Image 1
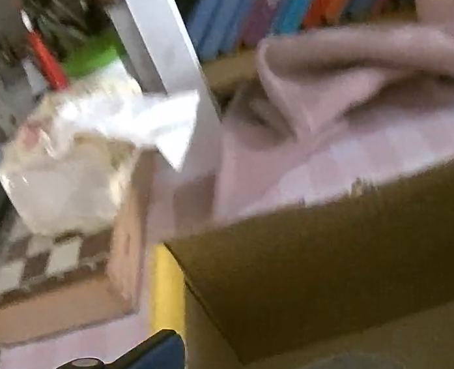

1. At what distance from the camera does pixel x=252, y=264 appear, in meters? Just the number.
0.235
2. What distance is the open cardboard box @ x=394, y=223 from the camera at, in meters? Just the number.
0.223
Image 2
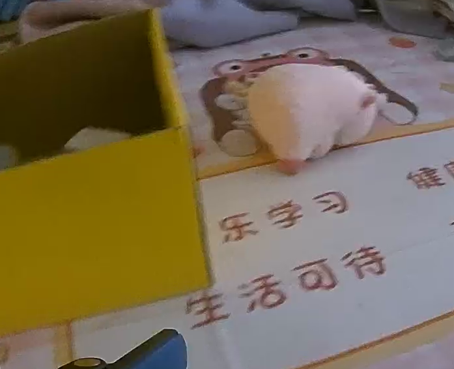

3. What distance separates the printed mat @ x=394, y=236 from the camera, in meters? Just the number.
0.326
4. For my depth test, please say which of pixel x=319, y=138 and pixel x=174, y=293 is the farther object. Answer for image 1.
pixel x=319, y=138
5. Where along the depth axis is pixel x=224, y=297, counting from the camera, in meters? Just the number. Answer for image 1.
0.248
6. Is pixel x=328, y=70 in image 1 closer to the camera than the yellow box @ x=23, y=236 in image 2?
Nope.
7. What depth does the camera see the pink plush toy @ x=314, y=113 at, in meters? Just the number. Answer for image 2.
0.372
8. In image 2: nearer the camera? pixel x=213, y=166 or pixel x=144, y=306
pixel x=144, y=306
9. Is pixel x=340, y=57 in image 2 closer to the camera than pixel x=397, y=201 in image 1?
Nope.
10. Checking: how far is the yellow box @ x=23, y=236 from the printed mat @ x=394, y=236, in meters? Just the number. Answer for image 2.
0.243
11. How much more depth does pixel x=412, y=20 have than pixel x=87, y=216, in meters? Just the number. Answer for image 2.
0.407
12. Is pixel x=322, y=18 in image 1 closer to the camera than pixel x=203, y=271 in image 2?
Nope.
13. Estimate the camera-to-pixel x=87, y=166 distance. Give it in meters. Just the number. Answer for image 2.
0.231
